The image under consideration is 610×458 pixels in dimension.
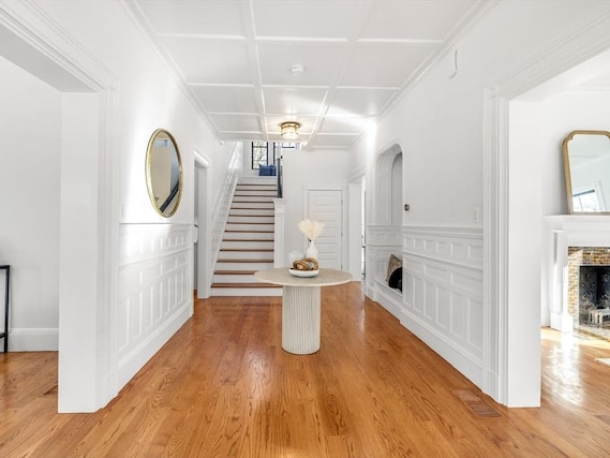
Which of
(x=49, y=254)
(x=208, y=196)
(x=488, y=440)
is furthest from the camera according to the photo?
(x=208, y=196)

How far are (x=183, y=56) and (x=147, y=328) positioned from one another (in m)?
2.49

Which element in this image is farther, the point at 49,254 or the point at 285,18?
the point at 49,254

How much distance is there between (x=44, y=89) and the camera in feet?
9.55

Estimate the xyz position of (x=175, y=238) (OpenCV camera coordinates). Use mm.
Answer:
(-1460, 108, 3545)

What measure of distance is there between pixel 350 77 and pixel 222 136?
2997 mm

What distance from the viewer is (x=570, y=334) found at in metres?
3.63

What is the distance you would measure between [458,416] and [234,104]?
3.90m

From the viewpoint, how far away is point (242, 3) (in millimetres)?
2193

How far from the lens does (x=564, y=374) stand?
2.64 meters

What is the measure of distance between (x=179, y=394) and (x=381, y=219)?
12.2 ft

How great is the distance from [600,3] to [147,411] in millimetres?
3295

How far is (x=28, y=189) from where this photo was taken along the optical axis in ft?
9.52

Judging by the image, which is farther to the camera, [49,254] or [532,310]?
[49,254]

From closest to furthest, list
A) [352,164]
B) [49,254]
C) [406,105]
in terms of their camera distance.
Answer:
[49,254] < [406,105] < [352,164]

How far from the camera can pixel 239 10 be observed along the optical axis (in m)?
2.27

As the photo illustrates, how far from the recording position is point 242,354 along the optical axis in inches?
116

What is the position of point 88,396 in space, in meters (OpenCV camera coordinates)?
(-1.38, 1.07, 1.99)

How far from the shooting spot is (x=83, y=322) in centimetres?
199

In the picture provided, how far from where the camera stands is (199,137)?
14.5 ft

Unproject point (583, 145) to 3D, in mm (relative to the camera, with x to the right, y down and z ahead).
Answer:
(3241, -975, 3848)

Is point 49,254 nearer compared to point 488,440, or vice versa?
point 488,440

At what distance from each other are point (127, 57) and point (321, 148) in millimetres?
4688
